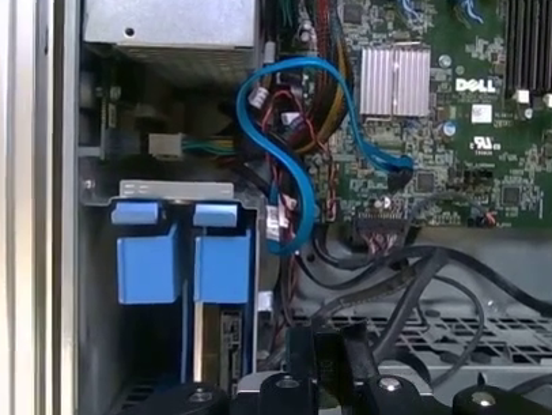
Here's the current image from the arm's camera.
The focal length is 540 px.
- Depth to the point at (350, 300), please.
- 35.6 centimetres
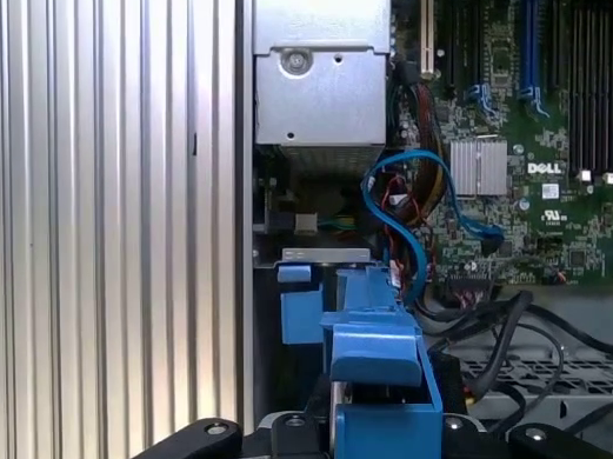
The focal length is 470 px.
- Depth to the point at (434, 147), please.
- 29.7 centimetres
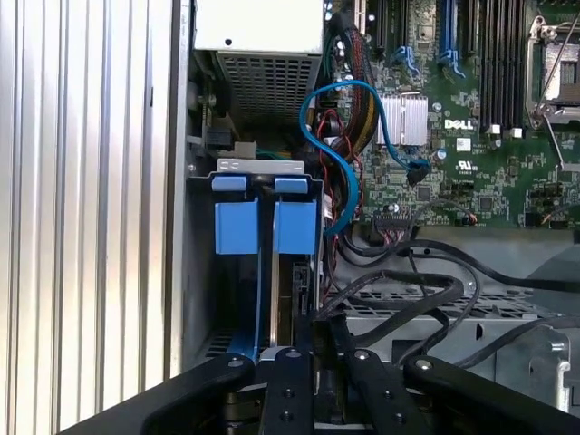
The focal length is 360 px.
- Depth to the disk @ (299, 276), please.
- 18.7 centimetres
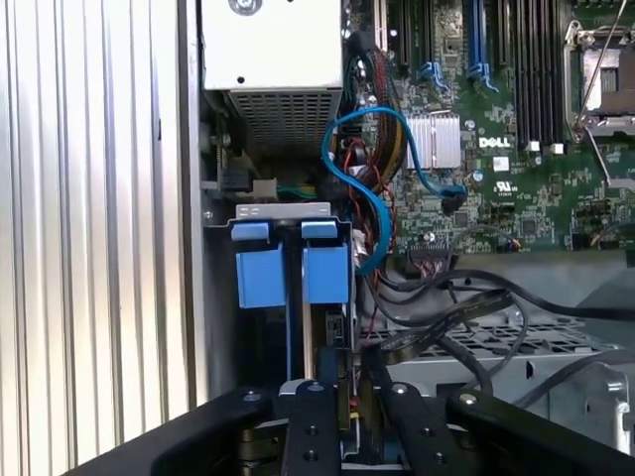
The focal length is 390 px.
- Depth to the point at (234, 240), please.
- 18.2 centimetres
